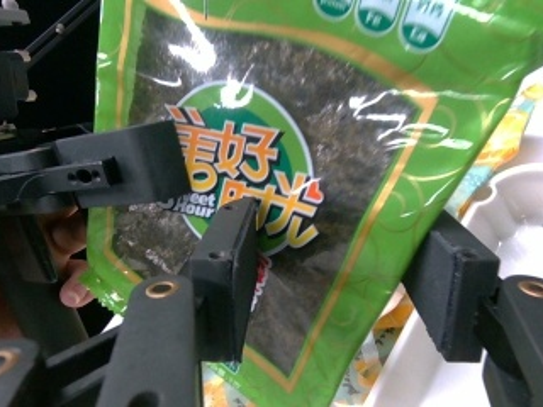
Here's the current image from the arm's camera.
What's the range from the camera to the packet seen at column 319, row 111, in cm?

10.5 cm

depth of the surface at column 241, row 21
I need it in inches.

4.4 in

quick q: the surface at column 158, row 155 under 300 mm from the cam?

yes

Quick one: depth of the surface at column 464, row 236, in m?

0.075 m

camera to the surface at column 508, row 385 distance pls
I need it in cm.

6.2 cm

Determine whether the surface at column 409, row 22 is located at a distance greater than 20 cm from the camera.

no

